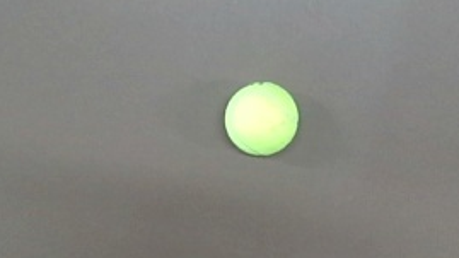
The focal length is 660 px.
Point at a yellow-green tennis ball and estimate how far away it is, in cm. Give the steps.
Pixel: (263, 113)
Opposite edges: (261, 82), (261, 154)
Span in the image = 154 − 82 = 72 px
Actual span ≈ 6.4 cm
Distance = focal length × actual span ÷ span in the image = 660 × 6.4 ÷ 72 = 58.7 cm
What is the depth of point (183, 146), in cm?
63.4
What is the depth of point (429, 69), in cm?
62.2
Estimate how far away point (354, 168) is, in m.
0.64
